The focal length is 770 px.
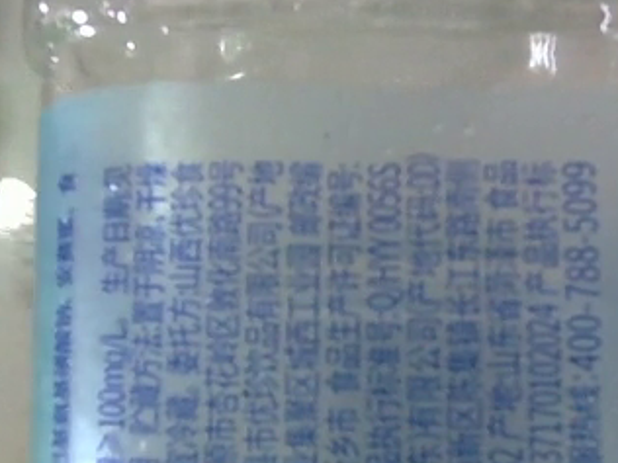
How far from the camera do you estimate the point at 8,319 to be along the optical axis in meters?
0.126

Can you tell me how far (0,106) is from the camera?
13.3cm

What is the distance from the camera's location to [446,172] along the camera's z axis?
55mm

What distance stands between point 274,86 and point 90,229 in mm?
17

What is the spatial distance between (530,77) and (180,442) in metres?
0.037

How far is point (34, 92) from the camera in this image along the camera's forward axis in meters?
0.133

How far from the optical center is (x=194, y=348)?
0.181 ft

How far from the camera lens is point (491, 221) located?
2.13 inches

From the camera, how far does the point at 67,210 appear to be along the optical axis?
59 mm

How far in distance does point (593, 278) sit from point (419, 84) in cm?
1.9

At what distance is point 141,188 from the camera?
0.058 m

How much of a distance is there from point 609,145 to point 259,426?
32mm

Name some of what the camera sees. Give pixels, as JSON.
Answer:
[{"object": "clear blue-capped bottle", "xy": [401, 309]}]

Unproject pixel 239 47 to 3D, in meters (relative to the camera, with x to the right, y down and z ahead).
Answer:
(-0.005, -0.014, 0.061)

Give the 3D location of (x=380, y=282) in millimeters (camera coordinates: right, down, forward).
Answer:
(5, 4, 54)

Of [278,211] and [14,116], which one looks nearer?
[278,211]

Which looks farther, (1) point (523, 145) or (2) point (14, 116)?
(2) point (14, 116)
